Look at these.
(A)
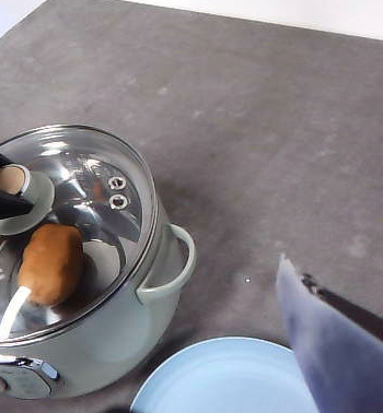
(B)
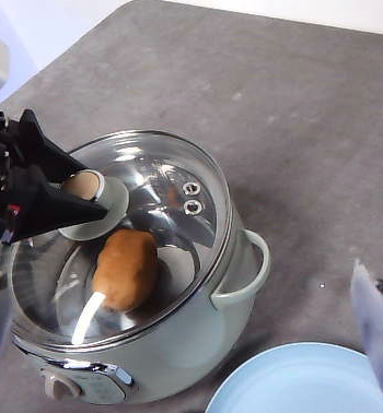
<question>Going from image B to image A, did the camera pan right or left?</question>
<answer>right</answer>
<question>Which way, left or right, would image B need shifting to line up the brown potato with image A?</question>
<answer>left</answer>
